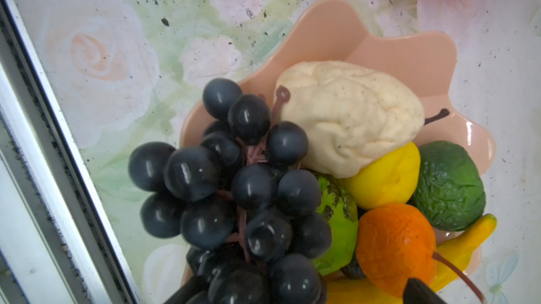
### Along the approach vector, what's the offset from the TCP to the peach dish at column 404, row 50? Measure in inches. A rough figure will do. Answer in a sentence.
Measured along the approach axis, the fingertips are short of the peach dish at column 404, row 50 by 5 in.

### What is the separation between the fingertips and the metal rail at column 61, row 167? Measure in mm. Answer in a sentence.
The distance from the fingertips to the metal rail at column 61, row 167 is 171 mm.

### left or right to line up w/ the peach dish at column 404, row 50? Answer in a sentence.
In this image, the peach dish at column 404, row 50 sits on the gripper's right.

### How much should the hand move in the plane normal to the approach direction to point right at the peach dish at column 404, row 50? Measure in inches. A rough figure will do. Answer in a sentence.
In the gripper's frame, pointing the fingers straight at the peach dish at column 404, row 50 calls for a shift of 3 in right and 3 in up.

